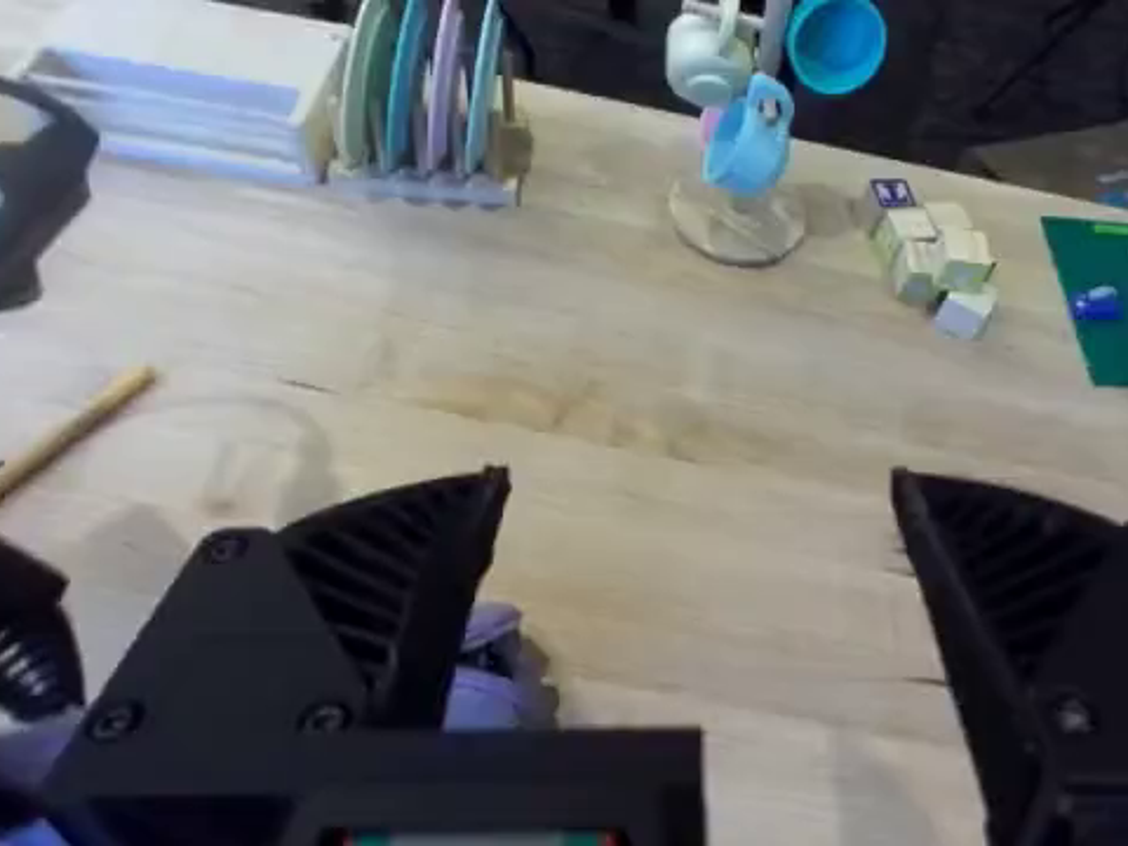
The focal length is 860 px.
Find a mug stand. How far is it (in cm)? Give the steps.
Location: (746, 231)
Edge pixels: (670, 216), (803, 231)
Size in pixels = sqrt((803 - 670)^2 + (231 - 216)^2) = 134 px
Actual size: about 9.7 cm
Depth = focal length * actual size / size in pixels = 860 * 9.7 / 134 = 62.3 cm
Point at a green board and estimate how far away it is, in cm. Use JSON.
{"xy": [1091, 245], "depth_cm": 66.5}
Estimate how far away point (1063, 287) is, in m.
0.64
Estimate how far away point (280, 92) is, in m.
0.57
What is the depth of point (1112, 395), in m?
0.59
